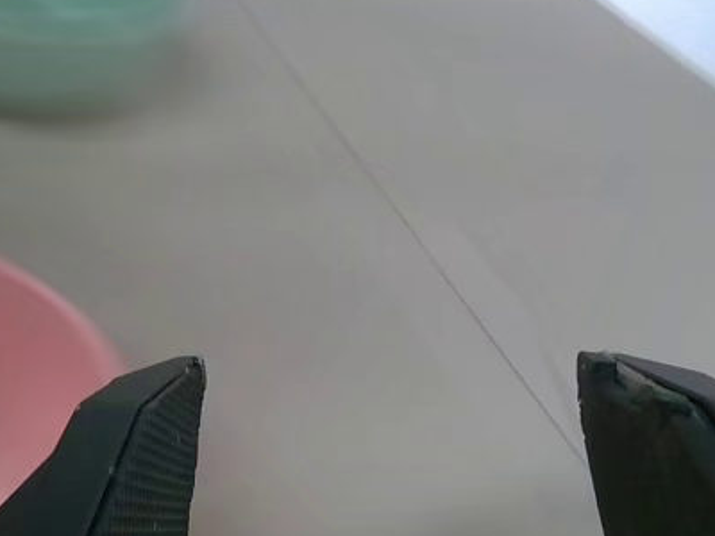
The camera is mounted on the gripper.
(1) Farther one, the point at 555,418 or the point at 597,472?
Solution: The point at 555,418
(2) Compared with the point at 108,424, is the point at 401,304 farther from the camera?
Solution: Yes
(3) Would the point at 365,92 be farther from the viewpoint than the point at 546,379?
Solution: Yes
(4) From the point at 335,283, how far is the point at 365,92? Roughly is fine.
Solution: 0.17 metres
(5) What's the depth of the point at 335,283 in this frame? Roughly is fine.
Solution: 0.30 metres
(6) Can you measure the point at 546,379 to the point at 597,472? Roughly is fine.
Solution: 0.20 metres
